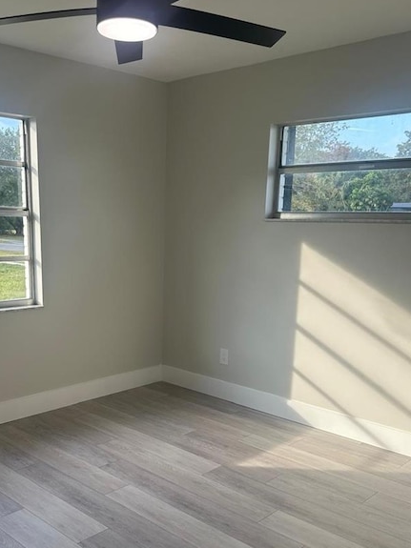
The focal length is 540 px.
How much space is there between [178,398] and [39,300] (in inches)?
53.0

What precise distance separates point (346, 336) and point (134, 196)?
1956mm

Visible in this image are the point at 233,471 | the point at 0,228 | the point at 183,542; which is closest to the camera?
the point at 183,542

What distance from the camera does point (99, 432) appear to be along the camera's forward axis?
3.47 meters

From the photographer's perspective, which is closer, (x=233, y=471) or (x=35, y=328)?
(x=233, y=471)

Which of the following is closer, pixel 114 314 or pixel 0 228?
pixel 0 228

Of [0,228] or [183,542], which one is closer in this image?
[183,542]

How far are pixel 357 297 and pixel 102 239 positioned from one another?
1895 mm

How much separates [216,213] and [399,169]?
1.36 meters

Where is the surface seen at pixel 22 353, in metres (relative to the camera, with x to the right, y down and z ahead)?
(-1.28, 0.55, 3.65)

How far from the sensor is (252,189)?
3.99 m

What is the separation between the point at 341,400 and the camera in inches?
142

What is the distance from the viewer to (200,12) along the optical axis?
6.77ft

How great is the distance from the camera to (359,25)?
310 cm

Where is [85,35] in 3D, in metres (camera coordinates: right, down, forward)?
(-0.70, -1.38, 3.21)

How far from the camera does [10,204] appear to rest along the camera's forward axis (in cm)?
363

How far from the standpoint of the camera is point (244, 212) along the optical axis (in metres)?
4.04

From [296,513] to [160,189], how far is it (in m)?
2.81

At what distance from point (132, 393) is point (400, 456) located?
2.06 meters

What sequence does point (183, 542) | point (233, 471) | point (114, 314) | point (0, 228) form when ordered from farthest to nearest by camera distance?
point (114, 314)
point (0, 228)
point (233, 471)
point (183, 542)

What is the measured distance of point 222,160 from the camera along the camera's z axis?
4.15 m

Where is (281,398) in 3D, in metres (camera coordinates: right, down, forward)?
(0.55, 0.91, 3.91)

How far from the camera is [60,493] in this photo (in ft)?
8.72
